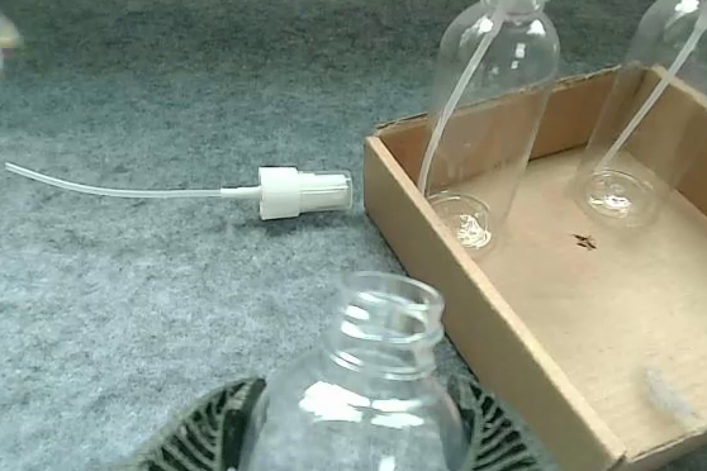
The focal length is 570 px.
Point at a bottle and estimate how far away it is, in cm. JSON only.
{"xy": [499, 50], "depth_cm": 18.8}
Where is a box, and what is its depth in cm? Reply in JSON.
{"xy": [564, 326], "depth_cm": 22.9}
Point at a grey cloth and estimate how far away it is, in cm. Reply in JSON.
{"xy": [94, 313], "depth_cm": 22.9}
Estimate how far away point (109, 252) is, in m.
0.25
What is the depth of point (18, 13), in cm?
38.0
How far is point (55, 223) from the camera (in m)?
0.26
